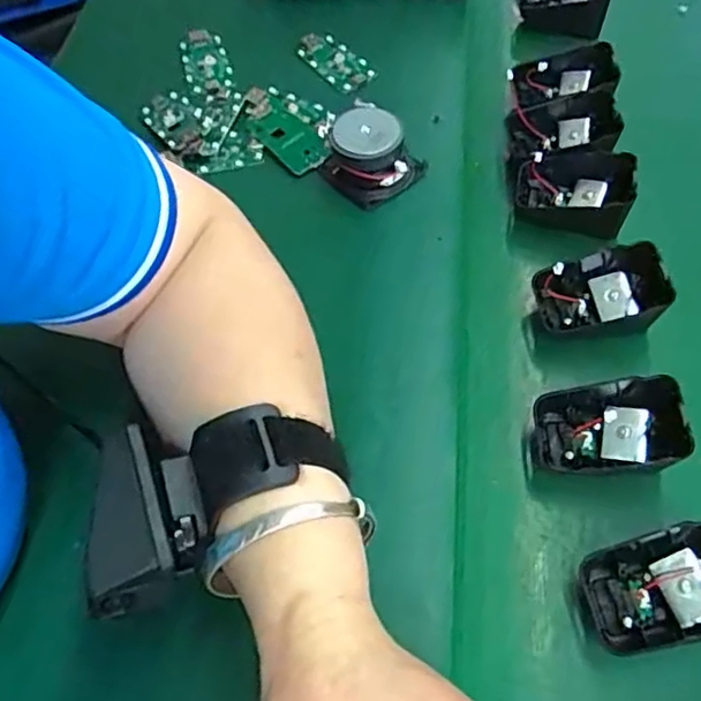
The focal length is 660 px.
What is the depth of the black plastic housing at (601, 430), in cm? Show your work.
Opposite edges: (528, 438), (691, 428)
True size ≈ 8.0 cm
Size in pixels = sqrt((691 - 528)^2 + (438 - 428)^2) = 163 px
Depth = focal length * true size / size in pixels = 660 * 8.0 / 163 = 32.4 cm
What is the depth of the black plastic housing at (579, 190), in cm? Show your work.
Opposite edges: (511, 195), (637, 195)
True size ≈ 7.7 cm
Size in pixels = 637 - 511 = 126 px
Depth = focal length * true size / size in pixels = 660 * 7.7 / 126 = 40.3 cm
